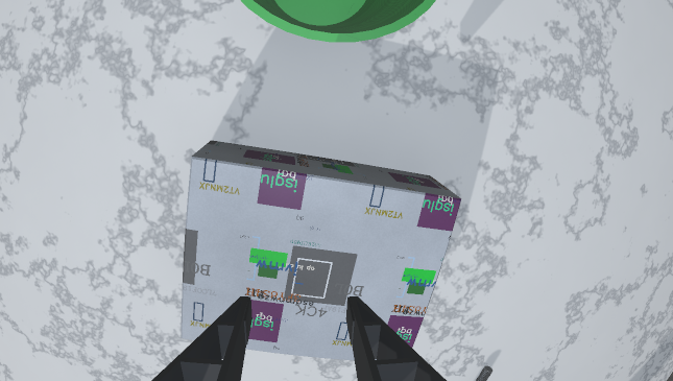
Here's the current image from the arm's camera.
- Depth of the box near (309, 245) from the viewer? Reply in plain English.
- Looks like 17.1 centimetres.
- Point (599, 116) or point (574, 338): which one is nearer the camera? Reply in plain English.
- Point (599, 116) is closer to the camera.
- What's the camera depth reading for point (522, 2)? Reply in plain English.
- Estimated at 19.4 centimetres.
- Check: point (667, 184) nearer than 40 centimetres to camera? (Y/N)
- Y
